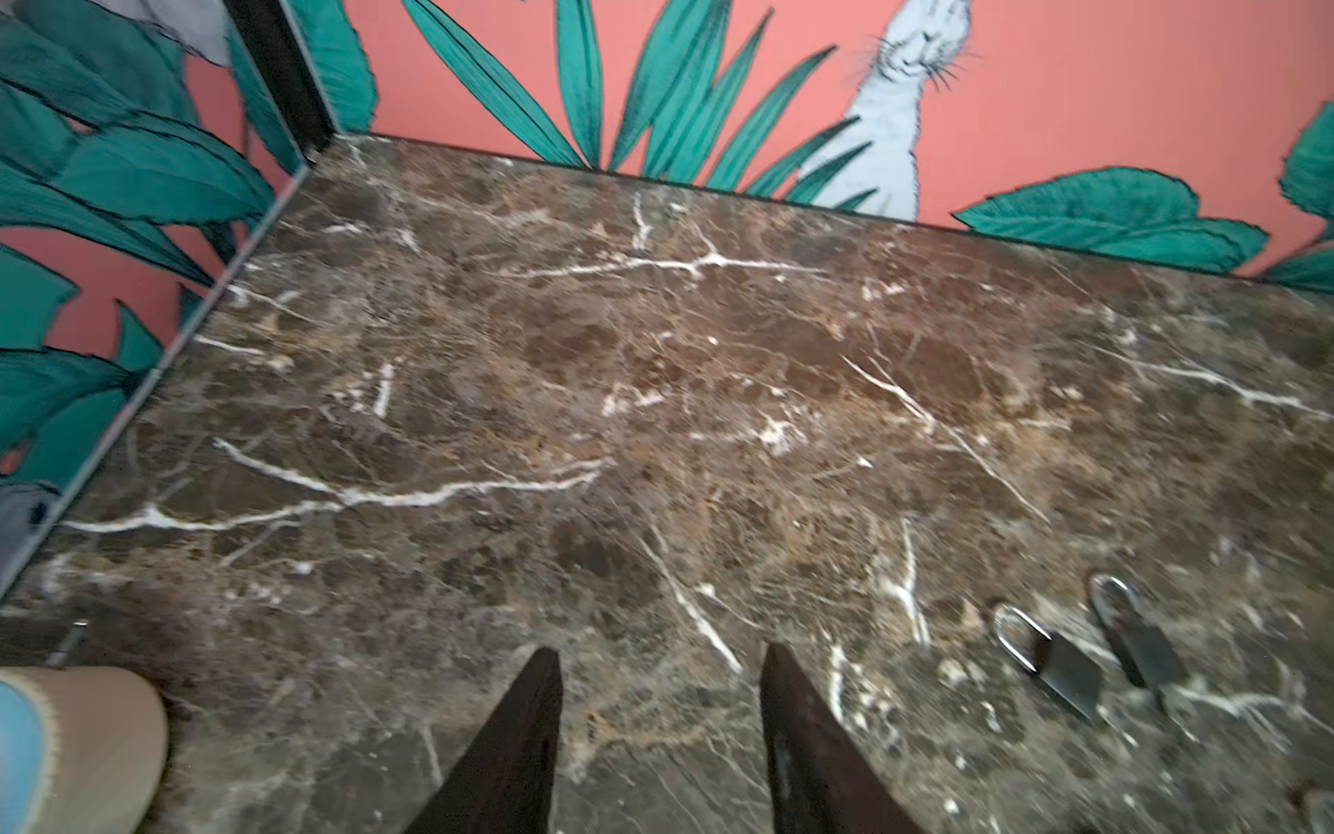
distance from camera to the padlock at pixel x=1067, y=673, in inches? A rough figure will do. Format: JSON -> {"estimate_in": 10}
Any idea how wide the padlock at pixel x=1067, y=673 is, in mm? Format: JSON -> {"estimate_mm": 31}
